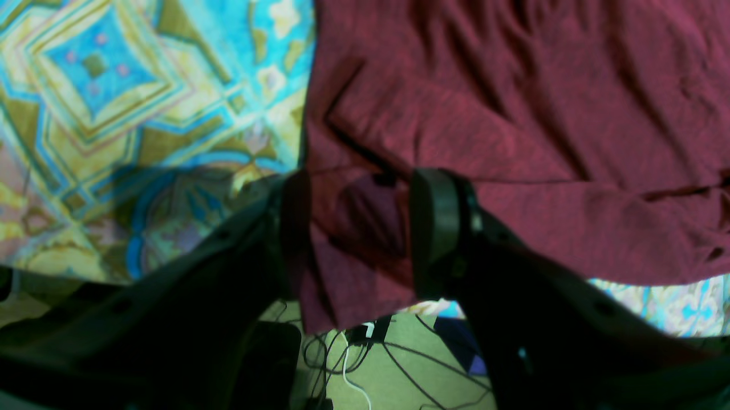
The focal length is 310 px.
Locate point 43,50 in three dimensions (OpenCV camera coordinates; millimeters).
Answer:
(-124, -59, 114)

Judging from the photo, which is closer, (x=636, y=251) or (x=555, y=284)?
(x=555, y=284)

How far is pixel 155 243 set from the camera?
135mm

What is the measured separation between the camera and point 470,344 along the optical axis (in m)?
0.46

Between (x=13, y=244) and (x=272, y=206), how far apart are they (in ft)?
0.40

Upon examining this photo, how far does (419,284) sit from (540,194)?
112mm

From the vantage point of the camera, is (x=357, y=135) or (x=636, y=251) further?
(x=636, y=251)

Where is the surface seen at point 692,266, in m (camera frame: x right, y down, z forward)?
(0.223, 0.041, 0.211)

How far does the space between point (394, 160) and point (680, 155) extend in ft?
0.66

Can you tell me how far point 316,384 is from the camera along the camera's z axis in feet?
3.38

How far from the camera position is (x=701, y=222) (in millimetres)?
212

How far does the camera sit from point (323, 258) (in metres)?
0.15

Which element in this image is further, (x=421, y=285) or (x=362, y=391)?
(x=362, y=391)

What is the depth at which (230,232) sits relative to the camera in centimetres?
8.2

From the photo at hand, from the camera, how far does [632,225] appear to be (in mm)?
194

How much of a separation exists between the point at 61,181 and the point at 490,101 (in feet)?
0.65

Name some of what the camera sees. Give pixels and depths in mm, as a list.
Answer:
- green floor (414,363): 1081 mm
- counter (114,114): 123 mm
- maroon shirt (513,114): 168 mm

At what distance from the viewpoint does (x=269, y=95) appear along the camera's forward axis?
0.14 metres
